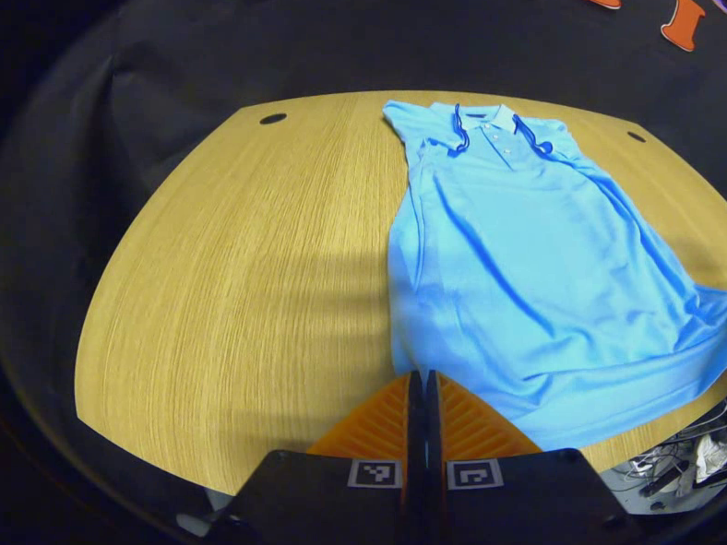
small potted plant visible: false
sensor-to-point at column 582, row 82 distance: 0.41 m
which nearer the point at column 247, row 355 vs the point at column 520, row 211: the point at column 247, row 355
